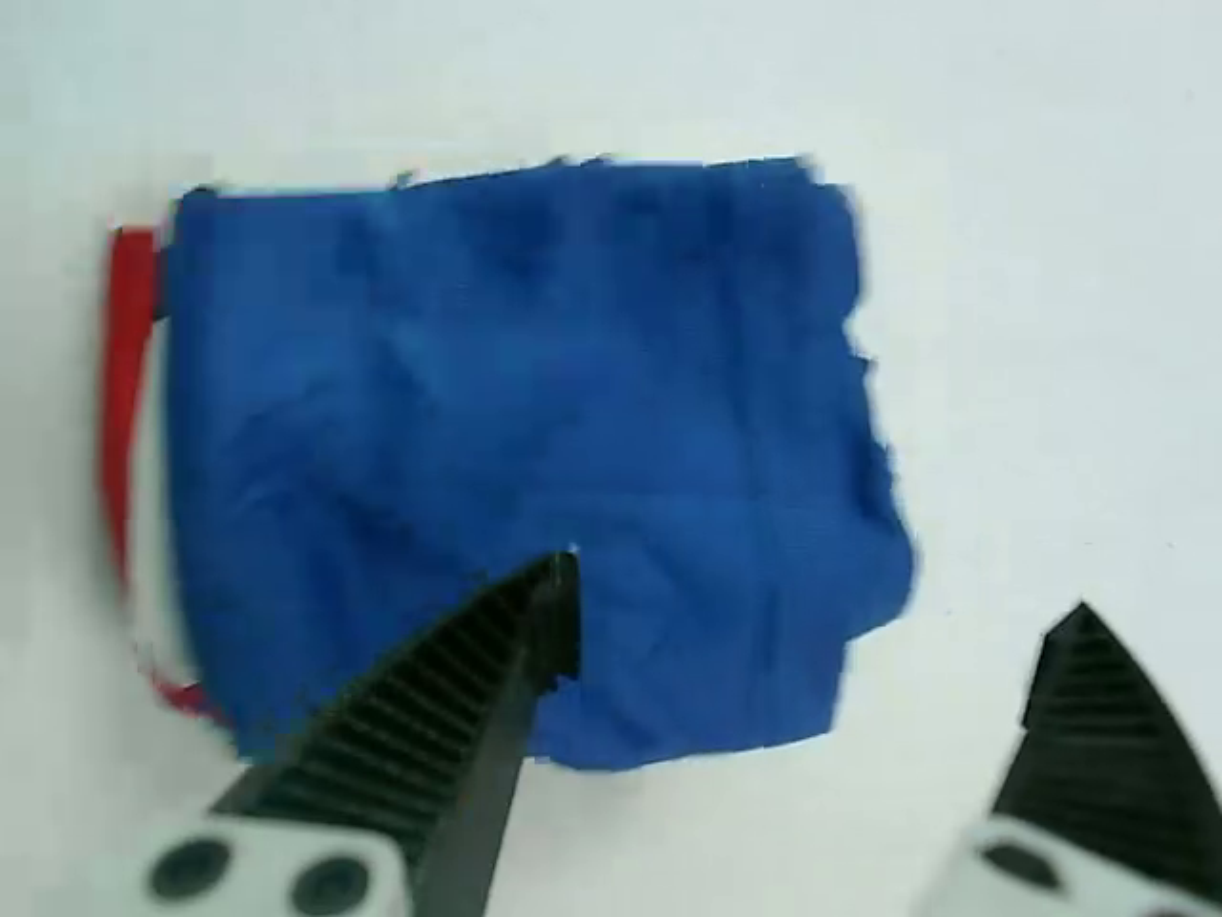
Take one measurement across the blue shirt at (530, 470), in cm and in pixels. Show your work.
Actual size ≈ 19.3 cm
Edges: (167, 501), (881, 442)
Size in the image = √((881 − 167)² + (501 − 442)²) = 716 px
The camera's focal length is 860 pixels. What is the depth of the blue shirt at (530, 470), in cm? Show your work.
Distance from the camera = focal length × actual size / size in the image = 860 × 19.3 / 716 = 23.2 cm
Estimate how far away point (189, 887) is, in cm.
7.1
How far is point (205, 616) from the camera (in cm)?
22.0
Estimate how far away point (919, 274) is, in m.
0.315
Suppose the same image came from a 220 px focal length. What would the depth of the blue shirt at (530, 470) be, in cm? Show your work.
Distance from the camera = focal length × actual size / size in the image = 220 × 19.3 / 716 = 5.9 cm
